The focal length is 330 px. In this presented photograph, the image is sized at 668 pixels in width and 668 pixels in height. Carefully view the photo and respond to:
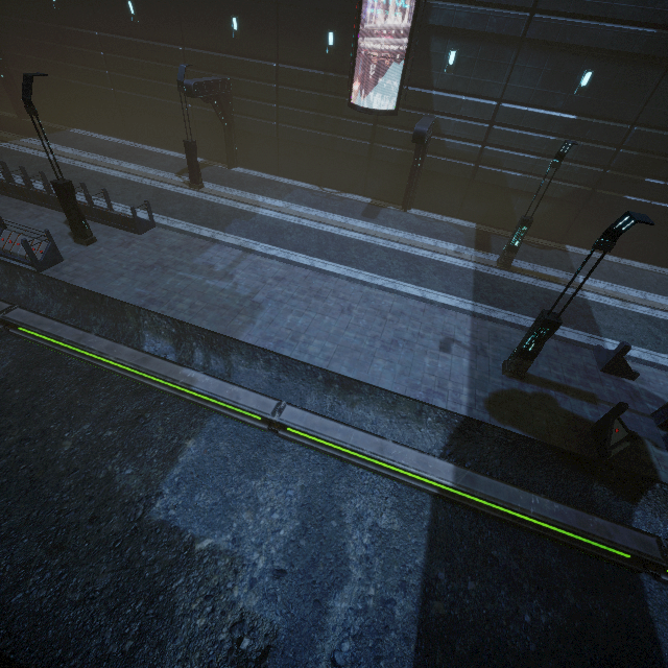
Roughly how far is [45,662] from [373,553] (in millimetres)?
6434

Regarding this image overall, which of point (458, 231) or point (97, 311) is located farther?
point (458, 231)

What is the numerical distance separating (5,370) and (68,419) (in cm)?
314

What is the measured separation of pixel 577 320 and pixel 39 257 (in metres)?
21.2

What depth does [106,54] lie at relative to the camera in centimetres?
2102

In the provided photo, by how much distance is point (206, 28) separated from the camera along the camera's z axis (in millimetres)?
18578

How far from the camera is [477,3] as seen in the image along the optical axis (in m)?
14.6

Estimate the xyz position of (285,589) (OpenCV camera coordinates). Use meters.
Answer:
(-1.04, 5.48, 7.17)

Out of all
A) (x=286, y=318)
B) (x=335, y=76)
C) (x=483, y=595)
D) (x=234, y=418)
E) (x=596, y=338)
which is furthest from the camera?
(x=335, y=76)

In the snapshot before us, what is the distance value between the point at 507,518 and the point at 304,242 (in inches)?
522

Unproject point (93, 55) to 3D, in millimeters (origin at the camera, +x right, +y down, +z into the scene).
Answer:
(-15363, -17762, 21328)

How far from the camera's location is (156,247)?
14.4m

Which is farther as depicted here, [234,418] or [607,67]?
[607,67]

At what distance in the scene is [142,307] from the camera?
1156 centimetres

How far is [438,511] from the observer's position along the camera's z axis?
8.69 meters

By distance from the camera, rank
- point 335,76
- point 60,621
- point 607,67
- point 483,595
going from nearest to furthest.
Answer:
1. point 60,621
2. point 483,595
3. point 607,67
4. point 335,76

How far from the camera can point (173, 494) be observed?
8305 millimetres

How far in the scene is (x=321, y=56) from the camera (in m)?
17.7

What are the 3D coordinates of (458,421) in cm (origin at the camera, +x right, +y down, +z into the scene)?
(366, 256, 980)

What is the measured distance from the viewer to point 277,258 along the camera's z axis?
14852 millimetres

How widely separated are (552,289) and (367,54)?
46.3ft

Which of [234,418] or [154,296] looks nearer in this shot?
[234,418]

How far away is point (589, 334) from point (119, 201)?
22.6 meters
